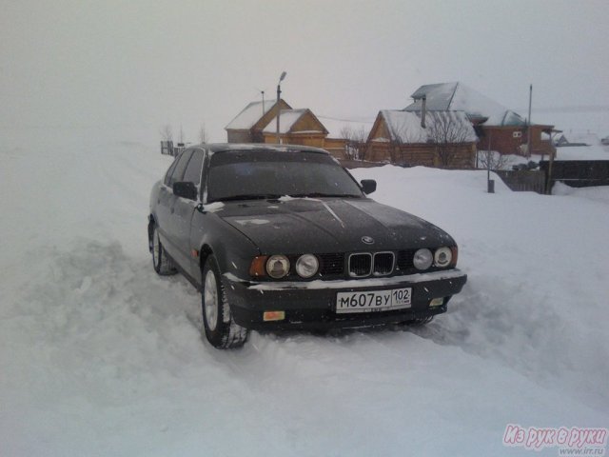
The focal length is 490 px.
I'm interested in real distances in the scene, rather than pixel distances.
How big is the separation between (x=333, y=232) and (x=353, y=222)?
292mm

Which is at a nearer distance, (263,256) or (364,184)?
(263,256)

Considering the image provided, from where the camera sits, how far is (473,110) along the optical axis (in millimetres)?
51906

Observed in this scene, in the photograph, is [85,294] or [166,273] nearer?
[85,294]

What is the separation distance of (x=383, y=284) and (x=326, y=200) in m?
1.23

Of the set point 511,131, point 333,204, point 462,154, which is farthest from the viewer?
point 511,131

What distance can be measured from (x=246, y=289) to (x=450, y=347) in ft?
5.21

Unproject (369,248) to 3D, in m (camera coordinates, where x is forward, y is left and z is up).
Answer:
(3.37, -0.45, -0.13)

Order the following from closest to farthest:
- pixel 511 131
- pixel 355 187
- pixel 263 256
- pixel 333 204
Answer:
1. pixel 263 256
2. pixel 333 204
3. pixel 355 187
4. pixel 511 131

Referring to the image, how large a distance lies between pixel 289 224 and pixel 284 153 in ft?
4.79

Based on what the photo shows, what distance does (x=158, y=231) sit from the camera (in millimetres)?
5691

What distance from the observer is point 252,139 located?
2170 inches

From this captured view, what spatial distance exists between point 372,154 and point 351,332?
4148cm

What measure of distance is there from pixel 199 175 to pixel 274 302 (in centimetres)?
189

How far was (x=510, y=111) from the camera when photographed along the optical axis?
51.0m

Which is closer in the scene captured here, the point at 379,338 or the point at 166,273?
the point at 379,338

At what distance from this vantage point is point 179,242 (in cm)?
466

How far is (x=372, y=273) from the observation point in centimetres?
341

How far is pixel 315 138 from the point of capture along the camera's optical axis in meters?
49.8

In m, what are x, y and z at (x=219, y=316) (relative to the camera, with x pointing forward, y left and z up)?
(3.56, 0.62, -0.64)

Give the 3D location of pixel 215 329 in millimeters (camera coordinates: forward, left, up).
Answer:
(3625, 655, -746)

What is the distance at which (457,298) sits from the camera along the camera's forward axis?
485cm

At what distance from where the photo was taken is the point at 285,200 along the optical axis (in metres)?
4.22
